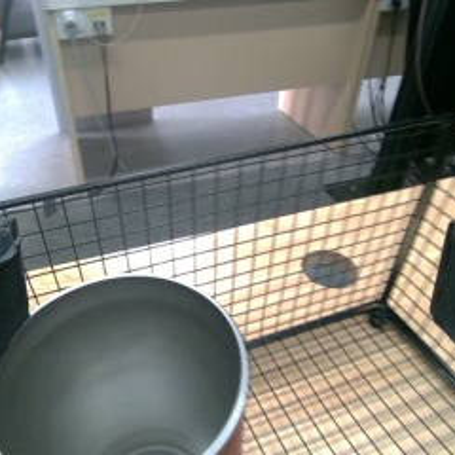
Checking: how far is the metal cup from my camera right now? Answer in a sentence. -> The metal cup sits 7.0 inches from the camera.
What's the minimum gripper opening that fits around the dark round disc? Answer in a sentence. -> From the image, the width of the dark round disc is estimated at 2.0 inches.
